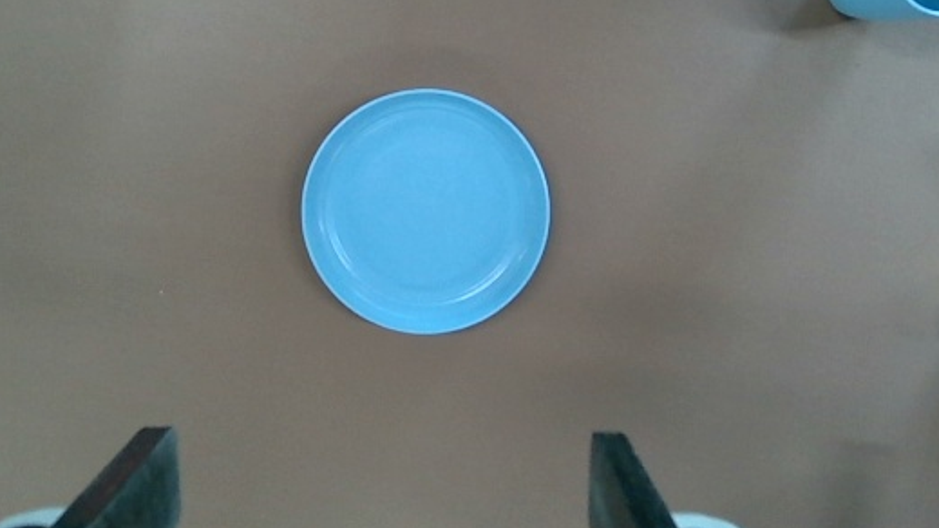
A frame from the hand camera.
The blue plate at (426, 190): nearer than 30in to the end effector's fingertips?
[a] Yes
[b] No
[a]
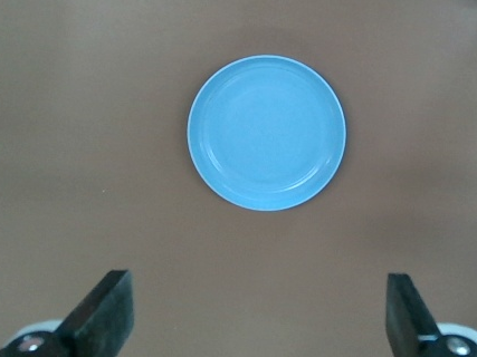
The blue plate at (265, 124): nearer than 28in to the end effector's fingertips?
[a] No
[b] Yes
[b]
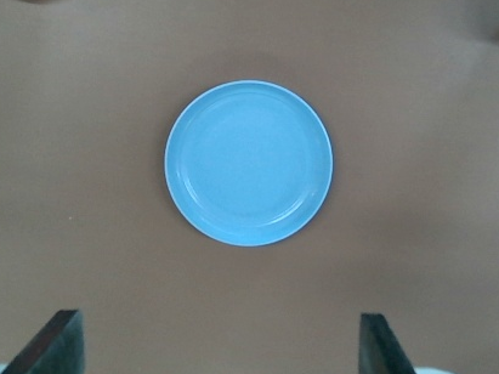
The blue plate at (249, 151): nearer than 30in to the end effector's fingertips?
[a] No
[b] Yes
[b]
